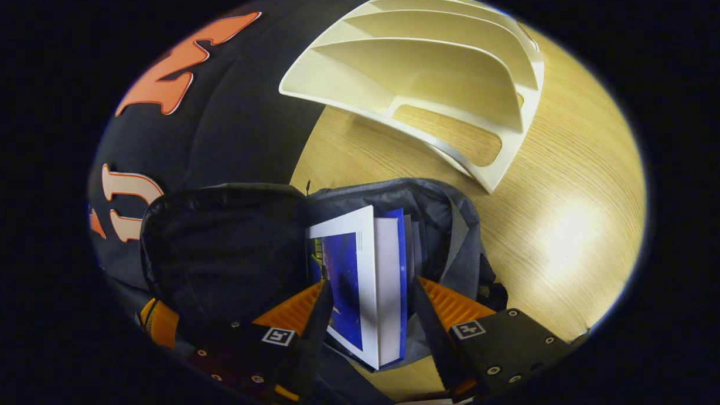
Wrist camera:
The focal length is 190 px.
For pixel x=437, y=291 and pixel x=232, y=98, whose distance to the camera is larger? pixel x=232, y=98
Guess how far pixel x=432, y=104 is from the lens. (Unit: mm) 219 millimeters
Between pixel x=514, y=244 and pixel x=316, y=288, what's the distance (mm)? 185 millimeters
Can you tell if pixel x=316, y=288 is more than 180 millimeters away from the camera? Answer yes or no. no
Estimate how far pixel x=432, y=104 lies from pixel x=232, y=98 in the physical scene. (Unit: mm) 435 millimeters
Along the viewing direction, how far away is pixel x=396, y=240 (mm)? 123 millimeters
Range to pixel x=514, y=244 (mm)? 132 millimeters
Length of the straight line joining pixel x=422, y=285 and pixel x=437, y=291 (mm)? 14 millimeters
